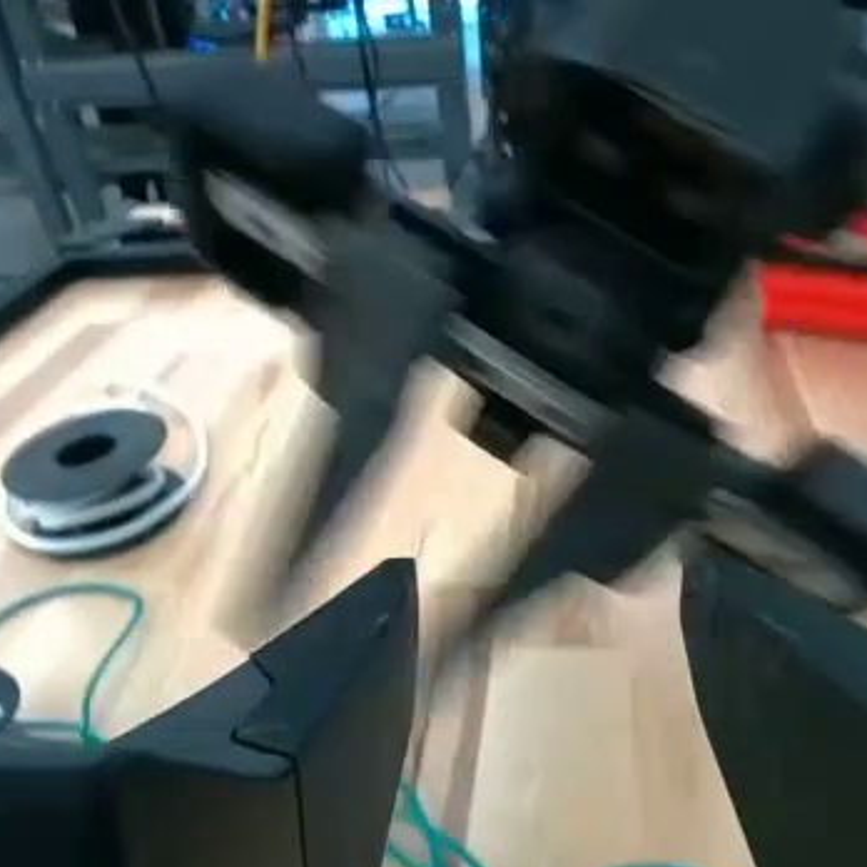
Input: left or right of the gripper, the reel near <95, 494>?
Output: Left.
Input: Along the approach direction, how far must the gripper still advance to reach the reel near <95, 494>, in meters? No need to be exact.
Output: About 0.20m.
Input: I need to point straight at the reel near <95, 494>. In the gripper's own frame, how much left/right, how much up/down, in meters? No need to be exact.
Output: Left: 0.16m / down: 0.07m.
